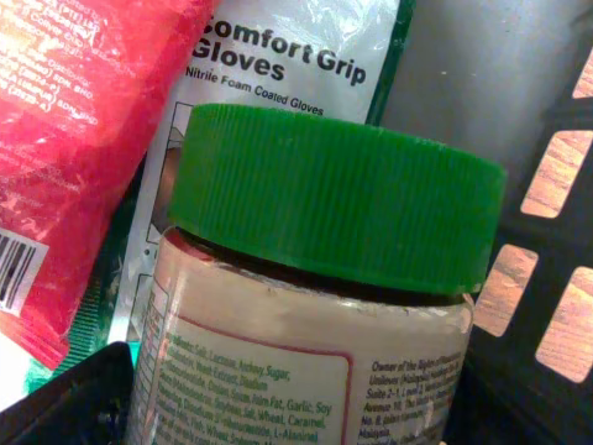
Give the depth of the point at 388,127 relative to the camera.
I'd say 12.7 cm.
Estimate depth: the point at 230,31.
Maybe 10.4 cm.
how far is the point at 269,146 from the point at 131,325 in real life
About 7.7 cm, straight-line.
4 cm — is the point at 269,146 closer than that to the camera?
No
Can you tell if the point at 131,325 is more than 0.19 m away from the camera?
No
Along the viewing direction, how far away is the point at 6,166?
Its depth is about 7.9 cm.
